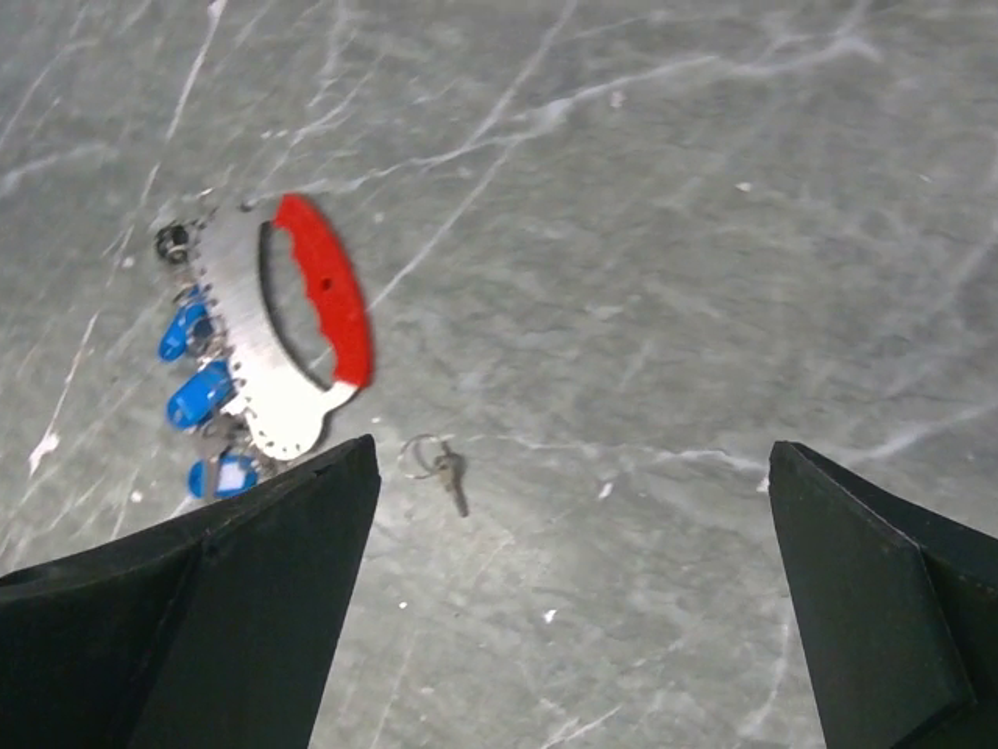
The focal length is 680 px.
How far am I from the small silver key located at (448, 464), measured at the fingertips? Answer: 0.208 meters
